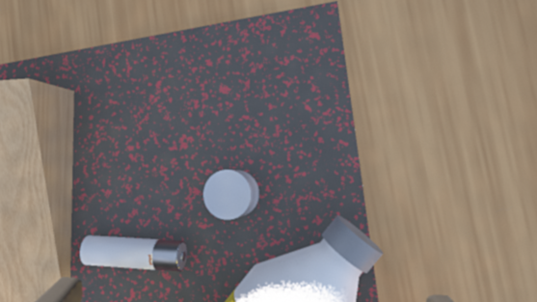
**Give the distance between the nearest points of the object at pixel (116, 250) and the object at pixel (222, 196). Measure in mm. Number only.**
29

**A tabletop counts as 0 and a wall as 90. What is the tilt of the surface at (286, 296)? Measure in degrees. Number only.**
35

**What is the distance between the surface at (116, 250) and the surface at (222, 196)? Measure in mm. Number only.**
77

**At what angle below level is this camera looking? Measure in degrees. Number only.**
78

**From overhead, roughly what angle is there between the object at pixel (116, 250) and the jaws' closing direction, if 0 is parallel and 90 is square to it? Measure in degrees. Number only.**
1

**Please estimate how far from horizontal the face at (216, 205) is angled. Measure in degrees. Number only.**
0

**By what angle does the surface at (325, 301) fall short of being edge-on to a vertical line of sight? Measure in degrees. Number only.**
55

